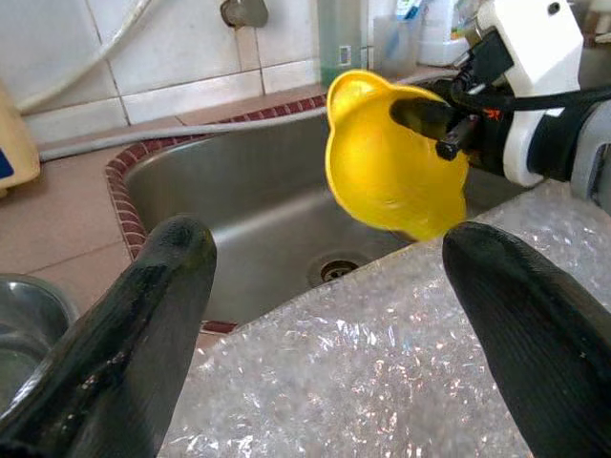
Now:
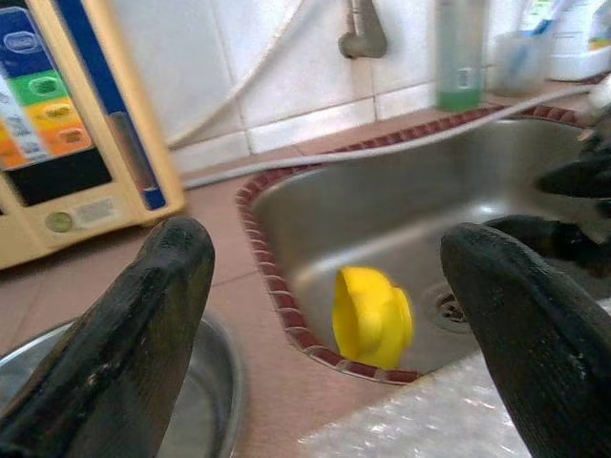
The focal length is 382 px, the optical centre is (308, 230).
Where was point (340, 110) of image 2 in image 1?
[225, 80]
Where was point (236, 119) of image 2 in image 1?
[107, 85]
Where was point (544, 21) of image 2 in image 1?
[414, 8]
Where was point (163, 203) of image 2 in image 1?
[11, 172]
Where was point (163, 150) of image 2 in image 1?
[5, 110]
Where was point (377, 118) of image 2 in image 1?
[264, 91]
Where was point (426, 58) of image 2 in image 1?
[310, 34]
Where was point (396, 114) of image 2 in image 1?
[283, 89]
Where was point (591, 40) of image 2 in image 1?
[453, 30]
